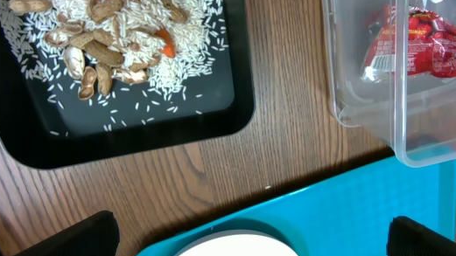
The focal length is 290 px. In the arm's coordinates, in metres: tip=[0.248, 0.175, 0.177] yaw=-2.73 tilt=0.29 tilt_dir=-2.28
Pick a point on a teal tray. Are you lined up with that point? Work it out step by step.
Teal tray: at (329, 218)
Spot straight below the gripper: (202, 99)
Gap right in the picture ~ 0.147 m
Gap up in the picture ~ -0.157 m
Picture right, in the arm's axes = (cos(yaw), sin(yaw)) = (cos(-2.73), sin(-2.73)) = (-0.916, -0.400)
Picture up, in the arm's axes = (-sin(yaw), cos(yaw)) = (0.400, -0.916)
Move = gap right * picture right + gap up * picture up = 0.147 * (-0.916, -0.400) + (-0.157) * (0.400, -0.916) = (-0.197, 0.085) m
New position = tip + move = (0.248, 0.175) + (-0.197, 0.085) = (0.051, 0.260) m
Distance to move = sqrt((-0.197)**2 + 0.085**2) = 0.215 m
Lined up (within 0.02 m)? 0.215 >= 0.02, so no
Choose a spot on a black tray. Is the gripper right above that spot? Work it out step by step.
Black tray: at (26, 118)
Spot straight below the gripper: (202, 99)
Gap right in the picture ~ -0.140 m
Gap up in the picture ~ -0.006 m
Picture right, in the arm's axes = (cos(yaw), sin(yaw)) = (cos(-2.73), sin(-2.73)) = (-0.916, -0.400)
Picture up, in the arm's axes = (-sin(yaw), cos(yaw)) = (0.400, -0.916)
Move = gap right * picture right + gap up * picture up = -0.140 * (-0.916, -0.400) + (-0.006) * (0.400, -0.916) = (0.126, 0.061) m
New position = tip + move = (0.248, 0.175) + (0.126, 0.061) = (0.374, 0.236) m
Distance to move = sqrt(0.126**2 + 0.061**2) = 0.140 m
Lined up (within 0.02 m)? 0.140 >= 0.02, so no
